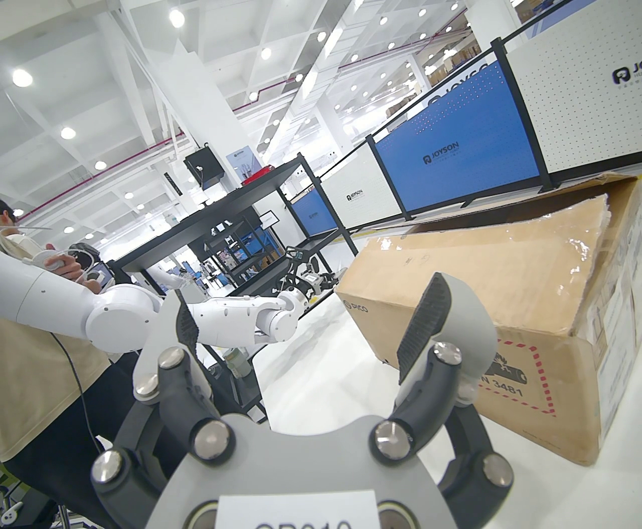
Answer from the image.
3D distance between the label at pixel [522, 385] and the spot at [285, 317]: 0.447 meters.
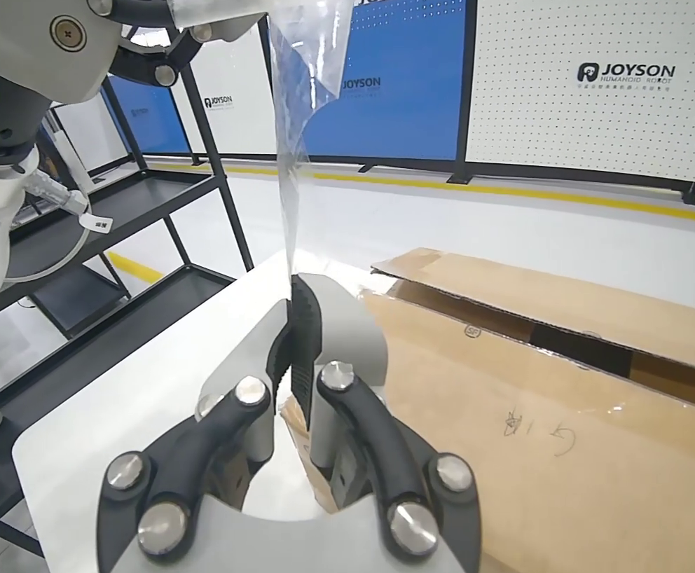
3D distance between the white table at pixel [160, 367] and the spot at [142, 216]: 0.320 meters.
